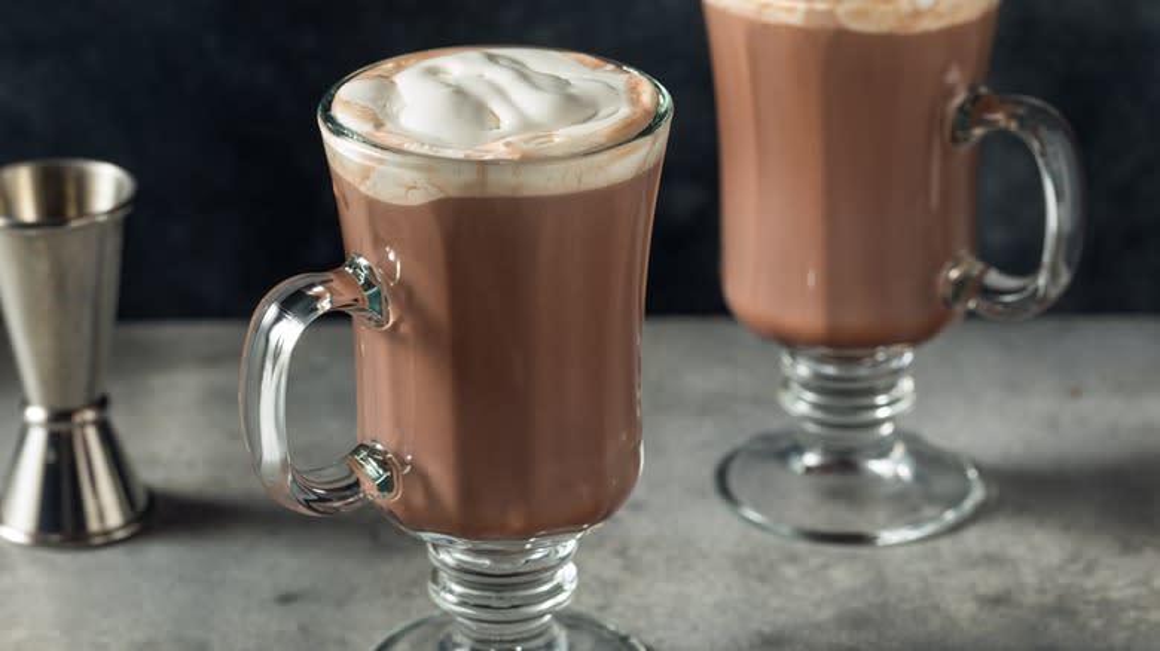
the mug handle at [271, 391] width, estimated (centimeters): 3.6
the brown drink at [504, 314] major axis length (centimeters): 10.7
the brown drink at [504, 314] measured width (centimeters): 6.2
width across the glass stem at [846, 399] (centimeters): 3.6
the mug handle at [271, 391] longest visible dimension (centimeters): 5.2
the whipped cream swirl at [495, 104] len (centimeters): 7.0
